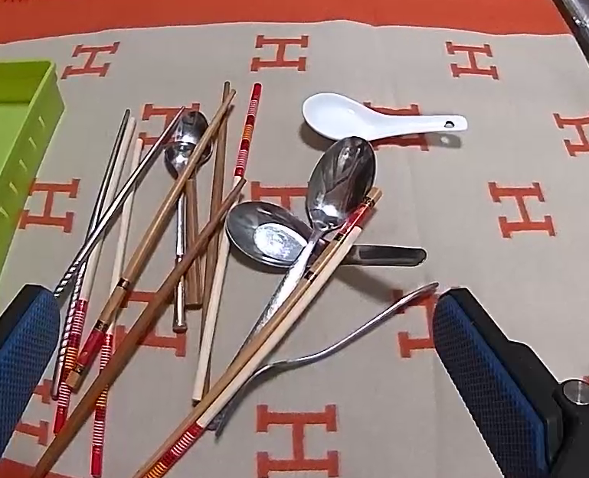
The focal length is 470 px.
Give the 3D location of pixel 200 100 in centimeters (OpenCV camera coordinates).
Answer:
(-7.5, -11.0, 35.8)

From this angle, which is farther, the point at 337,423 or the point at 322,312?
the point at 322,312

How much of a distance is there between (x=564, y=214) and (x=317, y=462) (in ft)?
0.81

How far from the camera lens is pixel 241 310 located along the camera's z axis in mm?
289

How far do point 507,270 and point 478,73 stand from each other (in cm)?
18.4

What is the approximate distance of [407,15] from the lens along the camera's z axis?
0.41 m

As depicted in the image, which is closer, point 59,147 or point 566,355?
point 566,355

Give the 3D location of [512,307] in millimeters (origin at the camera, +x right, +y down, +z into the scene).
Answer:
(145, 50, 289)

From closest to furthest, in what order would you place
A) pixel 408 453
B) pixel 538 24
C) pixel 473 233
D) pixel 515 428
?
pixel 515 428
pixel 408 453
pixel 473 233
pixel 538 24

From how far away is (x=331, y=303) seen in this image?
0.956ft

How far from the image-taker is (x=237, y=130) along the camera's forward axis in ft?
1.13

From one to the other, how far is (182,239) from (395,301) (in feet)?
0.47

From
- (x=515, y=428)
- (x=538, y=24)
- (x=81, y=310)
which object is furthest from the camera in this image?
(x=538, y=24)

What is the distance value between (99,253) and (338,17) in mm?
295

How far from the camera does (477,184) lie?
32.8cm

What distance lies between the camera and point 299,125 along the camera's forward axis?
0.35 meters

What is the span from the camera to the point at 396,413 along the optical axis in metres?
0.26

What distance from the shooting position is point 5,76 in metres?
0.33

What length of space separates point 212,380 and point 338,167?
0.16 meters

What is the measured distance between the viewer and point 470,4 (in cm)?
41.6

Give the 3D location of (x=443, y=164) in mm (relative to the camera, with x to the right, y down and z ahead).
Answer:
(111, -52, 335)

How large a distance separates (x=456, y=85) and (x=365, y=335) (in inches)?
8.91

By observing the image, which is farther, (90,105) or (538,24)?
(538,24)
